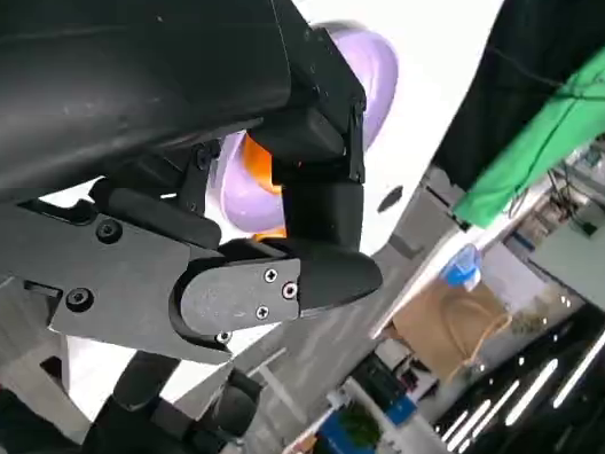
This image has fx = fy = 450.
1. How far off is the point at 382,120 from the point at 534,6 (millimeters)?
Straight line: 378 mm.
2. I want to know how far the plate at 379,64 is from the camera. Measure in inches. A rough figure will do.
Close to 15 in.
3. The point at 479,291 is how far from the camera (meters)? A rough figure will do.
Somewhere near 1.33 m.
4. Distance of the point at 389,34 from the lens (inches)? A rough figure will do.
It's about 15 in away.
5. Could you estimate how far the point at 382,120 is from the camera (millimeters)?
438 mm from the camera.
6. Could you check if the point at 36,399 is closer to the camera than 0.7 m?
No.
